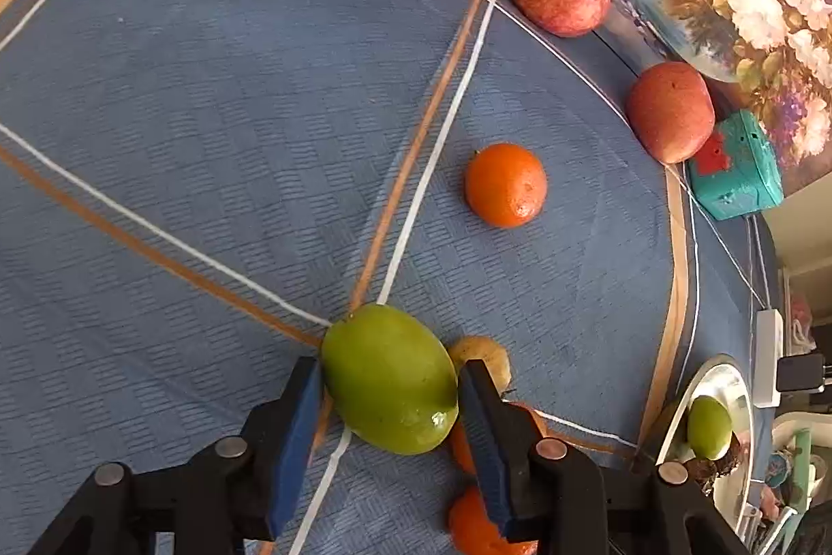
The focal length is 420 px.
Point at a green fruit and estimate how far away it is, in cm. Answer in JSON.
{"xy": [391, 380], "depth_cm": 11.2}
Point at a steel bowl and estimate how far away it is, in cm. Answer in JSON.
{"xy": [717, 380], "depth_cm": 22.4}
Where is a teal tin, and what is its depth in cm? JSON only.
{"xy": [732, 174], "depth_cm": 26.1}
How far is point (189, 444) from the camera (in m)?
0.111
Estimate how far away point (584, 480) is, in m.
0.066
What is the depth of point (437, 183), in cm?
17.2
